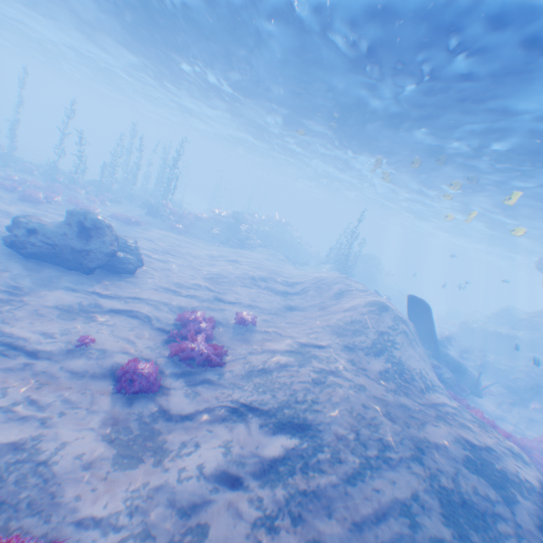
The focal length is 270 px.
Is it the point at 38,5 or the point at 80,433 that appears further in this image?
the point at 38,5

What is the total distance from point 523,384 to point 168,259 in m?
26.3

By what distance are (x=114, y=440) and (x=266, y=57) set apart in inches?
706

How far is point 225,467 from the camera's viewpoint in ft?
18.1

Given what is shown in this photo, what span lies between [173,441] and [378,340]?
829 centimetres

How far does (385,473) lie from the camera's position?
5520mm

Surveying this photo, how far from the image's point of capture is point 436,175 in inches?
857

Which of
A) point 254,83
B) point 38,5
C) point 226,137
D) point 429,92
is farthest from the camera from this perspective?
point 226,137

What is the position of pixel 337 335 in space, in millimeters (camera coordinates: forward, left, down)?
(11422, -2766, 2695)

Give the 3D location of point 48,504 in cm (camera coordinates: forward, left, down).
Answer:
(425, 348, 364)

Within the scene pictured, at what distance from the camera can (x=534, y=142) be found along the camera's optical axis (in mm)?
12555

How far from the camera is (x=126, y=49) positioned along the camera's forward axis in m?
22.5

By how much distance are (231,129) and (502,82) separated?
32.0m

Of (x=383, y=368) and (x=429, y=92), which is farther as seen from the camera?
(x=429, y=92)

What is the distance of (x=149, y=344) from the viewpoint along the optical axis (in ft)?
28.7

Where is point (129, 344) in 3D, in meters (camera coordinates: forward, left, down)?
(8.43, 4.41, 2.25)

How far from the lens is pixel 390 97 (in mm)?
13672

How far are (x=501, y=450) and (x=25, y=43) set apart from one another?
196ft

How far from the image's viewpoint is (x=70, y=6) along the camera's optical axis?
18.6m

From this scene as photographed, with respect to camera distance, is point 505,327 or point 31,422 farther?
point 505,327

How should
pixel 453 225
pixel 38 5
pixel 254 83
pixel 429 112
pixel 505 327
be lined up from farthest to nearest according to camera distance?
pixel 453 225, pixel 505 327, pixel 38 5, pixel 254 83, pixel 429 112

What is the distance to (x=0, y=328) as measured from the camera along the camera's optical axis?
23.1 feet

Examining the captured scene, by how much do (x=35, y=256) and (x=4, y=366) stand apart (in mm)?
6410
